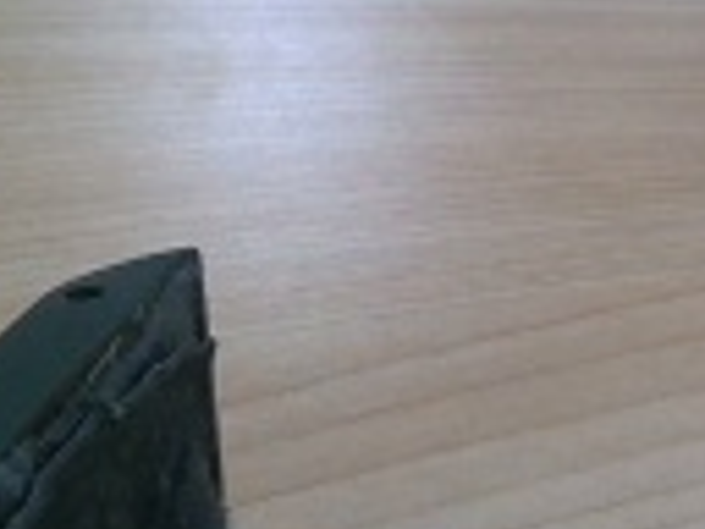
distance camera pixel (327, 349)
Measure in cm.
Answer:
About 16.3 centimetres
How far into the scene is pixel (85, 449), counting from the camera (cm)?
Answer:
About 7.8 centimetres
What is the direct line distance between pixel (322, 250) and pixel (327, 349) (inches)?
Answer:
About 0.8 inches
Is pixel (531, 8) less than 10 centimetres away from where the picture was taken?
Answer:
No
